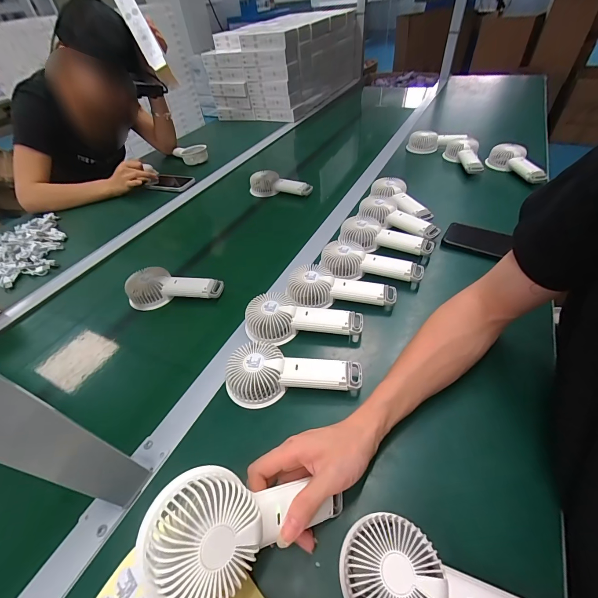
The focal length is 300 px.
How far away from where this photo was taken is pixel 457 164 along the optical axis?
0.866 meters

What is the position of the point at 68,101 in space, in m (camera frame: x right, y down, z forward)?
(-0.658, -0.563, 0.850)

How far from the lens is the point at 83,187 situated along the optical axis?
0.844m

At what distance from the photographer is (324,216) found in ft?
5.058

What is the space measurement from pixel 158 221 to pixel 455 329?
74.6cm

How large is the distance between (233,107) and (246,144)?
0.154 metres

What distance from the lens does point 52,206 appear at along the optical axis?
843mm

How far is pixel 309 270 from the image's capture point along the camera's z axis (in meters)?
0.522

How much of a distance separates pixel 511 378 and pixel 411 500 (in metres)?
0.220

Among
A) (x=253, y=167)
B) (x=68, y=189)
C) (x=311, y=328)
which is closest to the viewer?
(x=311, y=328)

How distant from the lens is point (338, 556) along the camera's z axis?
0.281 m

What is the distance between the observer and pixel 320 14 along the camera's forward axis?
1.921 m

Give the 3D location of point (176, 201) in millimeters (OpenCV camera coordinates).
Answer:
(-340, -271, 825)

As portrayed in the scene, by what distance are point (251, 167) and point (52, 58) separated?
574 millimetres

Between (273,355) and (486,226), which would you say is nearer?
(273,355)

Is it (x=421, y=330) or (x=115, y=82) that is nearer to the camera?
(x=421, y=330)

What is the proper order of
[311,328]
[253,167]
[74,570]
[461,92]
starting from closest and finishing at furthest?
[74,570]
[311,328]
[253,167]
[461,92]

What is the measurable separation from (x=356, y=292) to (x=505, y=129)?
1589mm

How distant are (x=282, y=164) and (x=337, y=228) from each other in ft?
2.335

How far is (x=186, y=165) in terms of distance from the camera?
1.007m

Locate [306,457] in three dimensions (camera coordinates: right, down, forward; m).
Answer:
(0.007, 0.150, 0.281)

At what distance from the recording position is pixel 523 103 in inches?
58.67

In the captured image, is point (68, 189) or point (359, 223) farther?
point (68, 189)
